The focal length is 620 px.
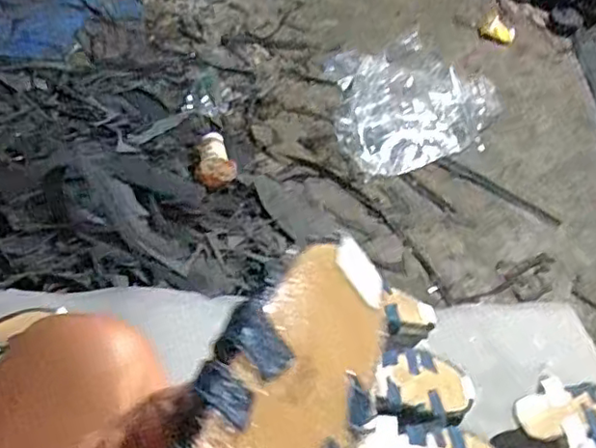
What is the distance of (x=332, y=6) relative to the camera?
167.1 cm

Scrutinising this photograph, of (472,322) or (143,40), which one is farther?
(143,40)

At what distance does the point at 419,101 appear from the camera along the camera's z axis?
1.350 metres

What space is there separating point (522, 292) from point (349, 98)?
0.584m

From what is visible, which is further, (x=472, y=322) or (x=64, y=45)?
(x=64, y=45)

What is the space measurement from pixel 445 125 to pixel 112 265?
0.802 metres

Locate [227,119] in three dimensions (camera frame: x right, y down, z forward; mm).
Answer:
(-147, -217, 1285)

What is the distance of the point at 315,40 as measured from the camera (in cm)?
155.1

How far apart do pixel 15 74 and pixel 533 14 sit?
4.741 ft

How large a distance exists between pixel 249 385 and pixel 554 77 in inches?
64.13

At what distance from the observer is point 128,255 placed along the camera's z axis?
876mm

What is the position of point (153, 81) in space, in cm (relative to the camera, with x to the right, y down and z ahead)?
(-30.8, -30.4, 132.4)

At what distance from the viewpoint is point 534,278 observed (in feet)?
3.546

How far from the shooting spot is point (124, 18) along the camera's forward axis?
4.686 ft

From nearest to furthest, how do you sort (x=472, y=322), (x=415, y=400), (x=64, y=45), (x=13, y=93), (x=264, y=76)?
(x=415, y=400), (x=472, y=322), (x=13, y=93), (x=64, y=45), (x=264, y=76)

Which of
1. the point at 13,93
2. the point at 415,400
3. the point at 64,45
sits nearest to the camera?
the point at 415,400

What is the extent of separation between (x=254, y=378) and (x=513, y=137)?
1256mm

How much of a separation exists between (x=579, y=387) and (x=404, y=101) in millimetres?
694

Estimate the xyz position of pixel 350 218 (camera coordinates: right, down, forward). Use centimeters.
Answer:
(9.5, -1.0, 111.3)

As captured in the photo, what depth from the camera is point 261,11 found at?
5.289 ft

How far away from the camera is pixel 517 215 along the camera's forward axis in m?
1.191

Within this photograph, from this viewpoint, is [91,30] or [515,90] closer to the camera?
[91,30]

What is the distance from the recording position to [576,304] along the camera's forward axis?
1.057 metres
